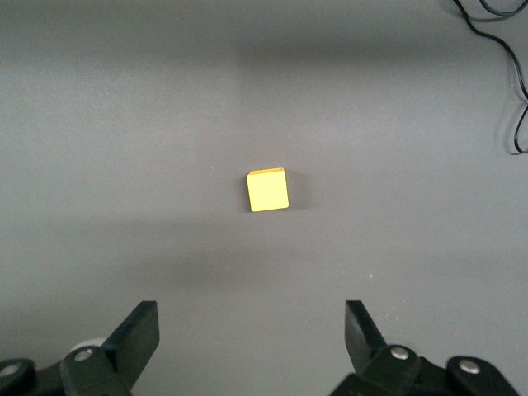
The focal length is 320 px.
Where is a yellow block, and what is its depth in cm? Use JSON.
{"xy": [266, 183], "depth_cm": 42.3}
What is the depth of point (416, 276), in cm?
49.4
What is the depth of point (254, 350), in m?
0.526
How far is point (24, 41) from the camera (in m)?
0.447
